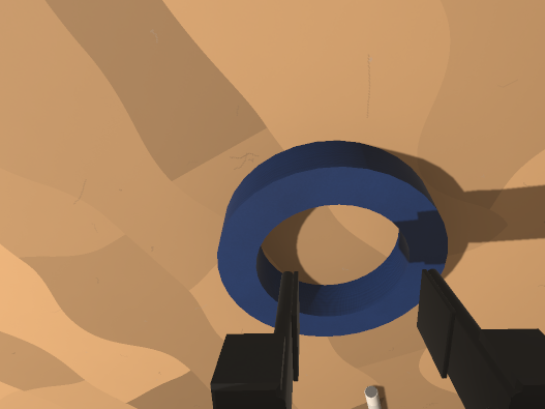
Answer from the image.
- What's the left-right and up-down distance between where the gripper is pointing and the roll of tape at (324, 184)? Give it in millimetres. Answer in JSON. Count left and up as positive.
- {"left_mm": 12, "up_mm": 35}
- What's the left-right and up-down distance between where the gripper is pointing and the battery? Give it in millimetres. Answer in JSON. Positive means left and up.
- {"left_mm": -34, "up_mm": -159}
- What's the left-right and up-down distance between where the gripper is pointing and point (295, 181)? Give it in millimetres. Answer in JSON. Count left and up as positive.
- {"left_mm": 24, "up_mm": 36}
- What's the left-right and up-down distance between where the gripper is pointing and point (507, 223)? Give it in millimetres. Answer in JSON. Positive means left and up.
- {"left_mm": -90, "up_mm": 5}
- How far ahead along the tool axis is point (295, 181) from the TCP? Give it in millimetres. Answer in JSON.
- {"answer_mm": 33}
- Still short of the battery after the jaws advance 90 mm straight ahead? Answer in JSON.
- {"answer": true}
